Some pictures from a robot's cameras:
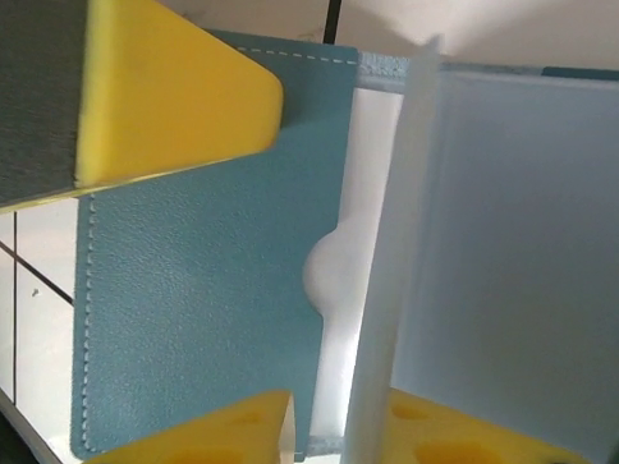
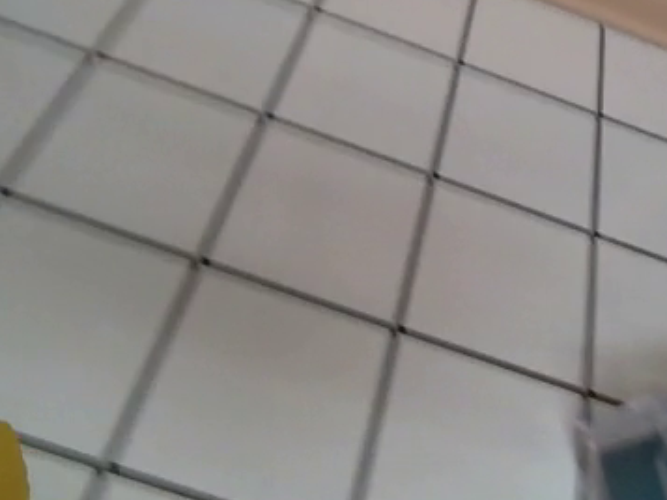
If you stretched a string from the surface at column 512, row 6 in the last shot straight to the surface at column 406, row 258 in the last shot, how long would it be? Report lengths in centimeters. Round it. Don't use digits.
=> Twenty-four centimetres.
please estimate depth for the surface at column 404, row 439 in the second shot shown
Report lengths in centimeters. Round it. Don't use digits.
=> Thirty-three centimetres.
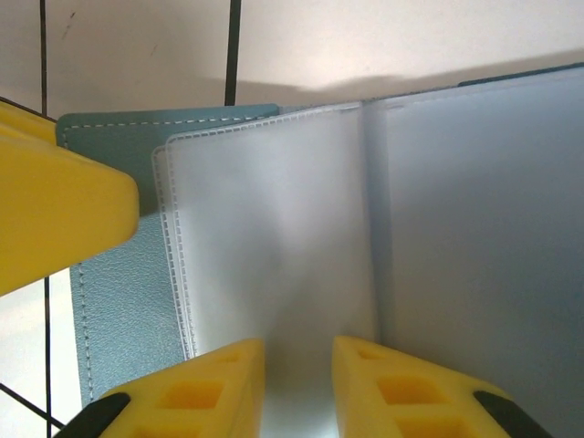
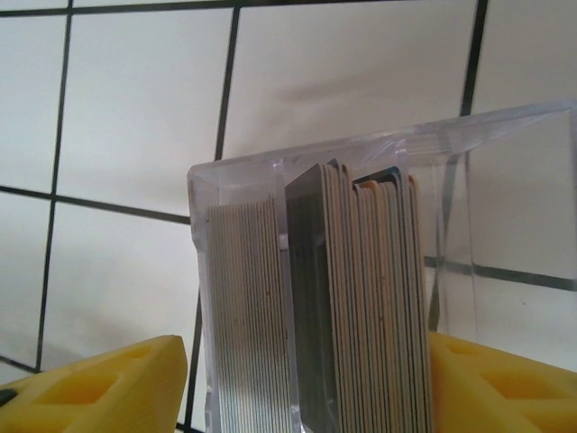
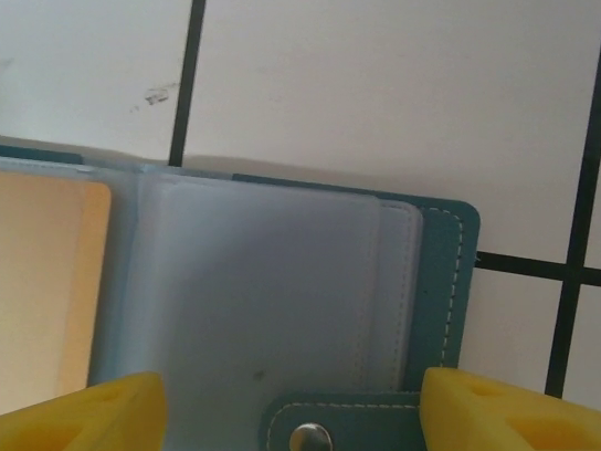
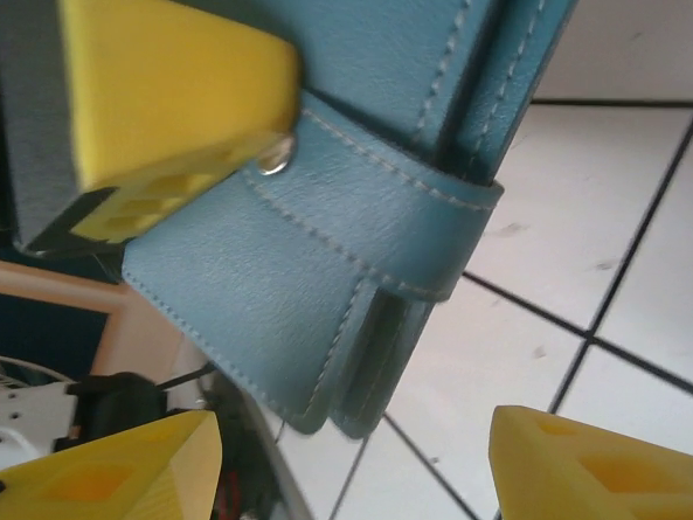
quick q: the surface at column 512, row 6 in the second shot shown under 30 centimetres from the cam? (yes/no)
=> No.
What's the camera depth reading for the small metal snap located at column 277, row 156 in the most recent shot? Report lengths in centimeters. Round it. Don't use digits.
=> Eight centimetres.
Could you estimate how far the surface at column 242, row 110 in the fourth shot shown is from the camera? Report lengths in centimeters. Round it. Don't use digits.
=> Sixteen centimetres.
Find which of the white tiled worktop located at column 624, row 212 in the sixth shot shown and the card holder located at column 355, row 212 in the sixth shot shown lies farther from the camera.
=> The white tiled worktop.
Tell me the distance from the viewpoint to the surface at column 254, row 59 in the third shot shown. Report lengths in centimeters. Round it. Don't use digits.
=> Ten centimetres.
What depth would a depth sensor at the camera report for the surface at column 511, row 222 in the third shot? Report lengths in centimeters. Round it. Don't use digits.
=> Seven centimetres.
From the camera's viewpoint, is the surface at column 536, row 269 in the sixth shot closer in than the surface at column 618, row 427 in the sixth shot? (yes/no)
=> No.
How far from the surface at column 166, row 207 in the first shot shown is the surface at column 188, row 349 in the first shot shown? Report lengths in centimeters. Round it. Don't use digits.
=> Three centimetres.
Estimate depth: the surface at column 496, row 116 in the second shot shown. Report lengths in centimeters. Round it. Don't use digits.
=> Forty-five centimetres.
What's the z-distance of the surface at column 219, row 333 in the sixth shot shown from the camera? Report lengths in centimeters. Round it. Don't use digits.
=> Ten centimetres.
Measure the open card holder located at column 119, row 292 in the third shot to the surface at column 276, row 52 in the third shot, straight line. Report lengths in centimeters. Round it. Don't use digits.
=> Eight centimetres.
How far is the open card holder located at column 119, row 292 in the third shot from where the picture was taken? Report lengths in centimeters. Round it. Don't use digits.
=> Eleven centimetres.
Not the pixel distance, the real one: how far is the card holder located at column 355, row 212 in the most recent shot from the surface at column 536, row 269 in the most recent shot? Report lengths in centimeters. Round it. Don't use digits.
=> Seventeen centimetres.
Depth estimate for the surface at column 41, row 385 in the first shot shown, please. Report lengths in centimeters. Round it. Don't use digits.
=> Twenty-eight centimetres.
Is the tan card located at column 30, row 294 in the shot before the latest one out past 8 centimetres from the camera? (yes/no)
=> Yes.
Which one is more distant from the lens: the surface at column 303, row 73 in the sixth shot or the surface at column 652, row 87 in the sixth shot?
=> The surface at column 652, row 87 in the sixth shot.
